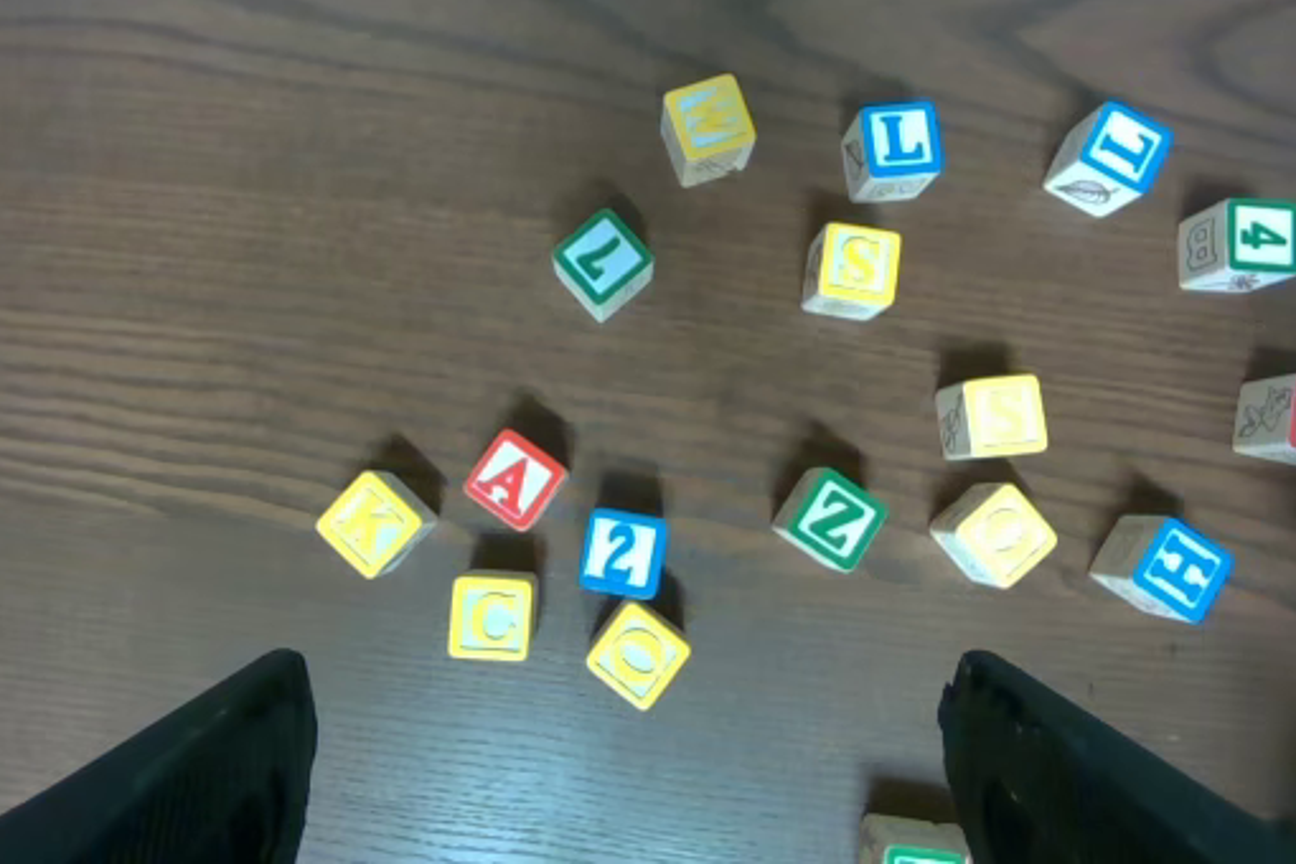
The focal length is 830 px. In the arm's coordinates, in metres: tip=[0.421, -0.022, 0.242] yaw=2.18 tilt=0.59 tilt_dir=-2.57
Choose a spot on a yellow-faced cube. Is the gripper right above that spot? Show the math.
Yellow-faced cube: pixel (641, 649)
Where the gripper would land: (603, 576)
Gap right in the picture ≈ 0.015 m
Gap up in the picture ≈ -0.026 m
Picture right, in the arm's axes = (cos(yaw), sin(yaw)) = (cos(2.18), sin(2.18)) = (-0.572, 0.820)
Picture up, in the arm's axes = (-sin(yaw), cos(yaw)) = (-0.820, -0.572)
Move = gap right * picture right + gap up * picture up = 0.015 * (-0.572, 0.820) + (-0.026) * (-0.820, -0.572) = (0.013, 0.027) m
New position = tip + move = (0.421, -0.022) + (0.013, 0.027) = (0.434, 0.005) m
Length of the move = sqrt(0.013^2 + 0.027^2) = 0.030 m
Lined up (within 0.02 m)? 0.030 >= 0.02, so no
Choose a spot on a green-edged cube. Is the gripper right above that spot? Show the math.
Green-edged cube: pixel (600, 257)
Where the gripper would land: (603, 576)
Gap right in the picture ≈ -0.002 m
Gap up in the picture ≈ 0.123 m
Picture right, in the arm's axes = (cos(yaw), sin(yaw)) = (cos(2.18), sin(2.18)) = (-0.572, 0.820)
Picture up, in the arm's axes = (-sin(yaw), cos(yaw)) = (-0.820, -0.572)
Move = gap right * picture right + gap up * picture up = -0.002 * (-0.572, 0.820) + 0.123 * (-0.820, -0.572) = (-0.100, -0.072) m
New position = tip + move = (0.421, -0.022) + (-0.100, -0.072) = (0.321, -0.094) m
Length of the move = sqrt((-0.100)^2 + (-0.072)^2) = 0.123 m
Lined up (within 0.02 m)? 0.123 >= 0.02, so no
